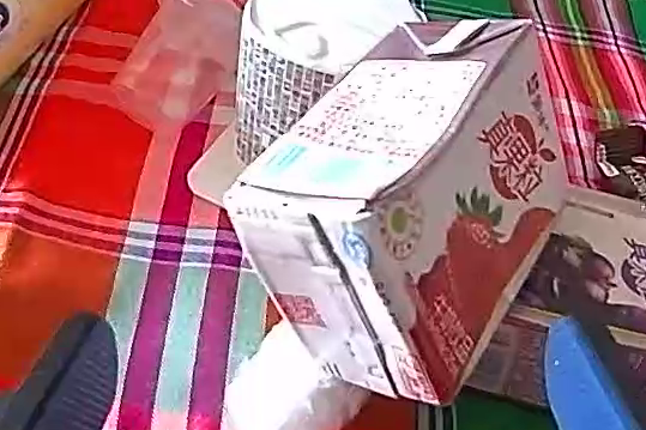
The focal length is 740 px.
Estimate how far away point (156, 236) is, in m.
0.21
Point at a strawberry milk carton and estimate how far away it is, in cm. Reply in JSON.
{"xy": [409, 189], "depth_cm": 13.2}
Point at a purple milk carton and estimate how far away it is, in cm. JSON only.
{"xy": [627, 285], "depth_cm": 16.8}
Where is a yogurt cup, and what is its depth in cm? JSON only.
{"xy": [314, 35], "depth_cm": 18.4}
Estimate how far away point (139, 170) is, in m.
0.22
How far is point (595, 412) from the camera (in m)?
0.09
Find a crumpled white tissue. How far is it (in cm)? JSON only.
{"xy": [291, 393], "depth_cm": 15.5}
